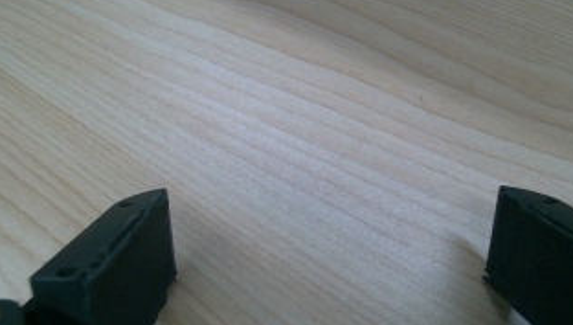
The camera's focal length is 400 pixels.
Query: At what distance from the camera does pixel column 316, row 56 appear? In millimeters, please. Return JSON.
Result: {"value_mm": 140}
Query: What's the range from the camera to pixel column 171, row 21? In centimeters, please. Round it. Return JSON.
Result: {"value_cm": 15}
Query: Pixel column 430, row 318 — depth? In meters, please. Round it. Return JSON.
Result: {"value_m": 0.09}
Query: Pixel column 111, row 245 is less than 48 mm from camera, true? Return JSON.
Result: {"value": false}
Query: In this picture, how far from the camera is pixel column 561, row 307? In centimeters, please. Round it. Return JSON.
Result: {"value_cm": 7}
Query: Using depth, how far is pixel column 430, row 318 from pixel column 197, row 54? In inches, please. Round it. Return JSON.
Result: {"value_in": 4}
